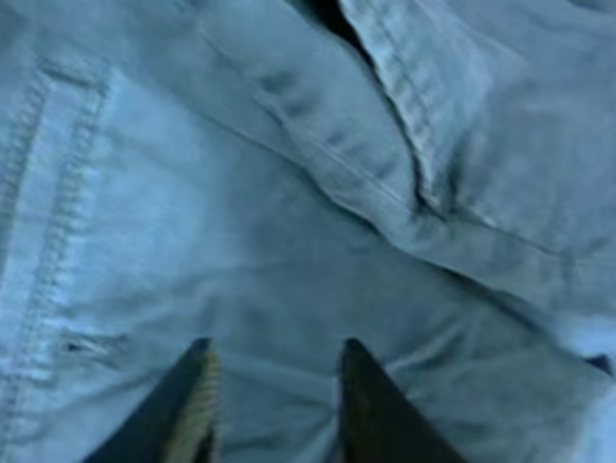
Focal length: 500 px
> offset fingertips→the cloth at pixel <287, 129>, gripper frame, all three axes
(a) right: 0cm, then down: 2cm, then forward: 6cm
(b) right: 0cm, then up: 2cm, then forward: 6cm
b
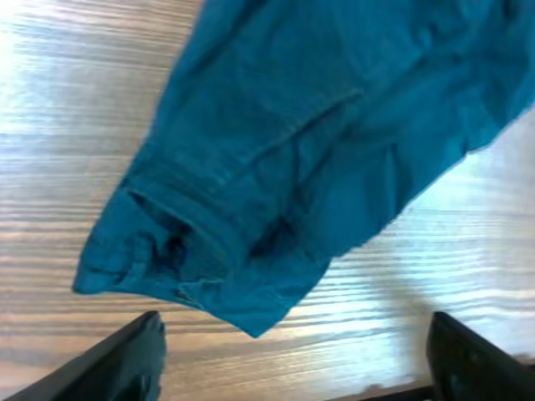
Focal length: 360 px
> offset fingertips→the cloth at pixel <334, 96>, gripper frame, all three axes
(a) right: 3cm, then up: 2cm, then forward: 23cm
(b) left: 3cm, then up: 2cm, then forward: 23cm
a
